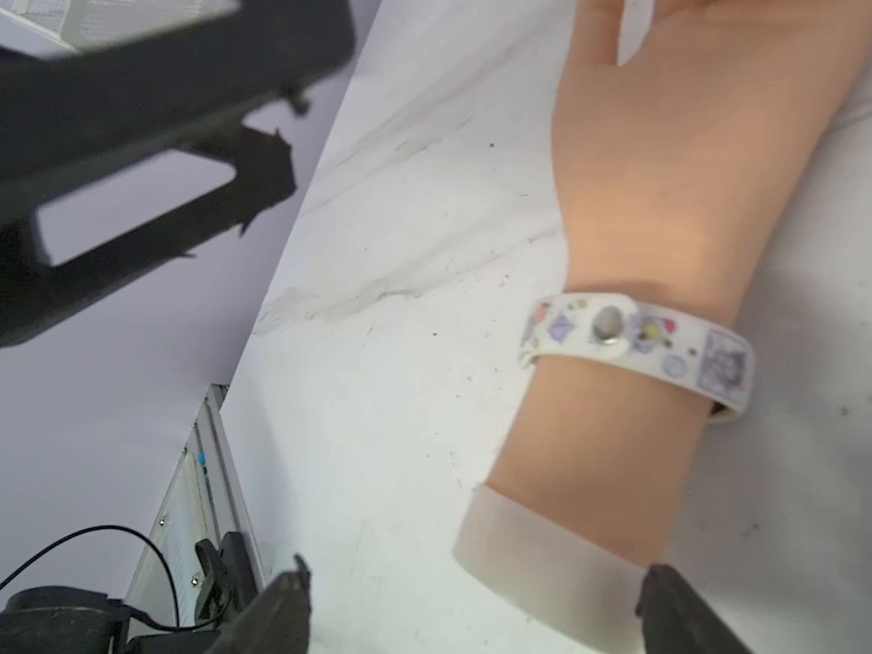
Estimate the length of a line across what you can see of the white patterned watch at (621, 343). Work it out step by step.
True size ~ 5.5 cm
Endpoints: (529, 316), (752, 383)
Size in pixels = sqrt((752 - 529)**2 + (383 - 316)**2) = 233 px
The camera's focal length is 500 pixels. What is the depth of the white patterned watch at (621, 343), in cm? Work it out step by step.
Distance from the camera = focal length * true size / size in pixels = 500 * 5.5 / 233 = 11.8 cm
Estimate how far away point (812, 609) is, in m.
0.118
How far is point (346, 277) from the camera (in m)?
0.363
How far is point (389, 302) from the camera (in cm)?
30.6
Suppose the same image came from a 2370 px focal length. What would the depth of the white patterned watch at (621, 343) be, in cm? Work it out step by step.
Distance from the camera = focal length * true size / size in pixels = 2370 * 5.5 / 233 = 55.9 cm
